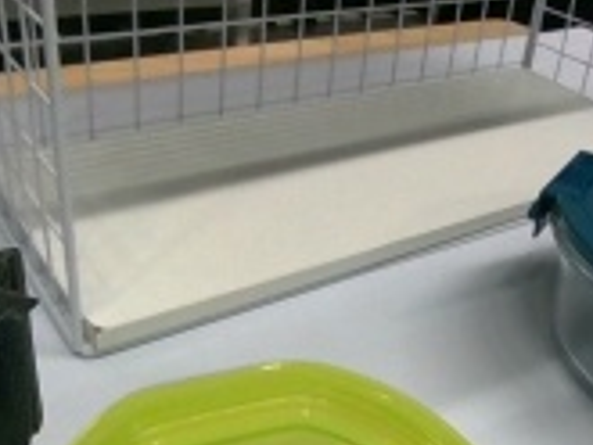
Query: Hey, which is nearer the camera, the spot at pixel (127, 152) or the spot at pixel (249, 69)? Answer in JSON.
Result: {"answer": "spot at pixel (127, 152)"}
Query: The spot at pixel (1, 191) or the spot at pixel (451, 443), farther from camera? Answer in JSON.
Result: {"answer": "spot at pixel (1, 191)"}
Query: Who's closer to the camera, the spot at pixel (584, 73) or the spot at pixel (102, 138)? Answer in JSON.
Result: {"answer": "spot at pixel (102, 138)"}
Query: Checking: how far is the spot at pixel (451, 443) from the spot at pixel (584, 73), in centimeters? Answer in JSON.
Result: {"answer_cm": 50.1}
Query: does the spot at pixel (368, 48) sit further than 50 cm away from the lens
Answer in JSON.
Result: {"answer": true}
